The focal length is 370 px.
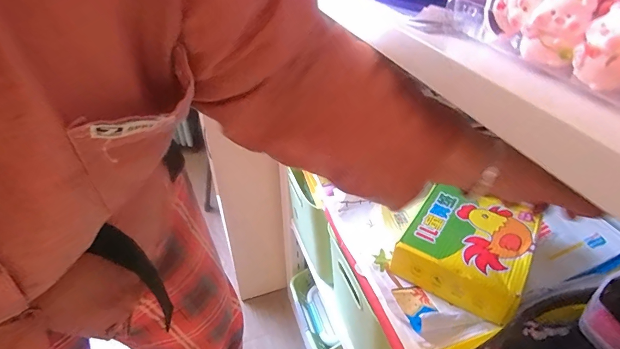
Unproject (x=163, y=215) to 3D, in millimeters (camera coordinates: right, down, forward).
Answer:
(-158, 46, 416)

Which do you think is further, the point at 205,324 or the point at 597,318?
the point at 205,324

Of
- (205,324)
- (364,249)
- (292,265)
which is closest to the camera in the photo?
(364,249)

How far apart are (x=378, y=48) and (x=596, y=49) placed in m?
0.153

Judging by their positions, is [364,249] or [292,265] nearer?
[364,249]

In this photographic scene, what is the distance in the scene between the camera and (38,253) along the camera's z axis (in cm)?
21.9

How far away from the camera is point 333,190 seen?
502 mm

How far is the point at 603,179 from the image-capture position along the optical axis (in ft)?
0.463

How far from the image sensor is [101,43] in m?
0.179

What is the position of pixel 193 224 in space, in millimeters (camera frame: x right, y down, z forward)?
(-155, 68, 513)

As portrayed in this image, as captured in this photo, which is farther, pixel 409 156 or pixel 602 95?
pixel 409 156

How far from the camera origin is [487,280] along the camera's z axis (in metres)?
0.344

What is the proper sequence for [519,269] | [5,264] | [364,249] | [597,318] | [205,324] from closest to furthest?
[5,264], [597,318], [519,269], [364,249], [205,324]

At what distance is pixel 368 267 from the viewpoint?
0.413m

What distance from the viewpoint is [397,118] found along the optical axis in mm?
280

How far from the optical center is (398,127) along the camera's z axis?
283 millimetres

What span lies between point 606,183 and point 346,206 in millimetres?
359

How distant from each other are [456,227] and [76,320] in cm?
38.2

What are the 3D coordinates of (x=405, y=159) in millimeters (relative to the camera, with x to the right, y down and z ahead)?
(78, -12, 296)

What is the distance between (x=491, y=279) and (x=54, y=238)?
0.352 meters

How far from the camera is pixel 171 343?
1.828ft

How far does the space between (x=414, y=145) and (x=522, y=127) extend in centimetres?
11.3

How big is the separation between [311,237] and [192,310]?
0.733 ft
